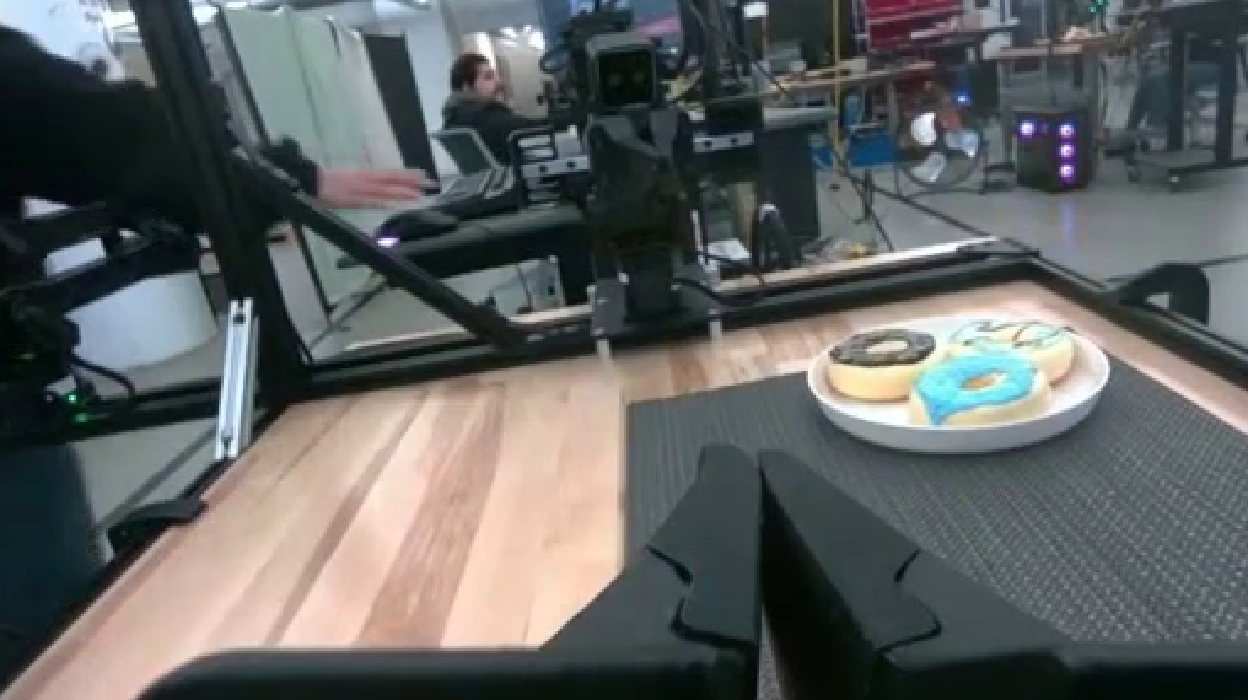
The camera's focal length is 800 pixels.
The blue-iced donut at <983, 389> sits 48.1 centimeters from the camera.
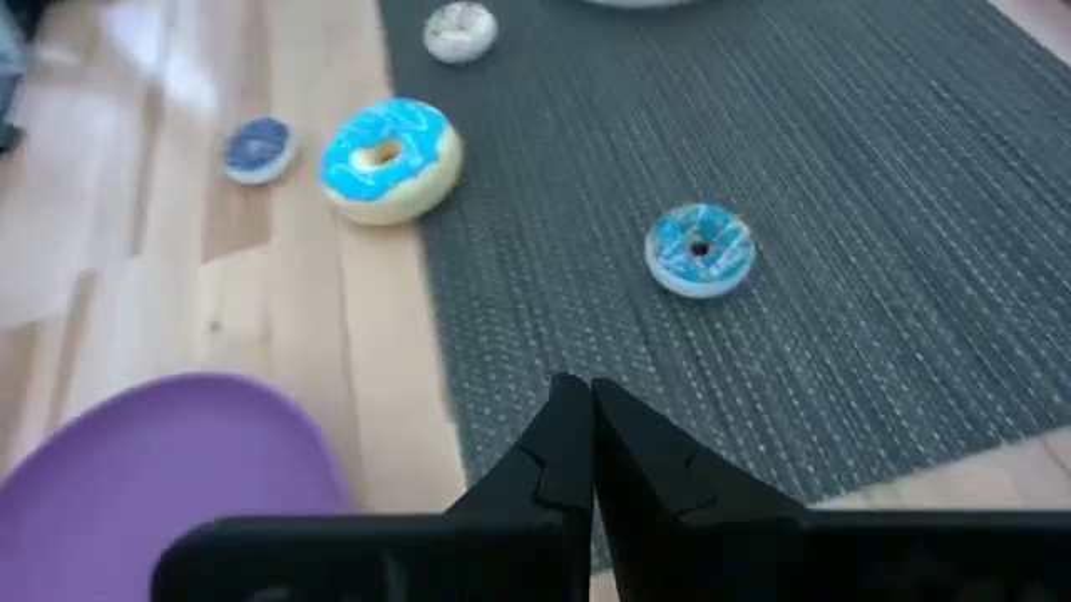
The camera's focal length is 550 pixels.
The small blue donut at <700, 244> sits 25.2 centimeters from the camera.
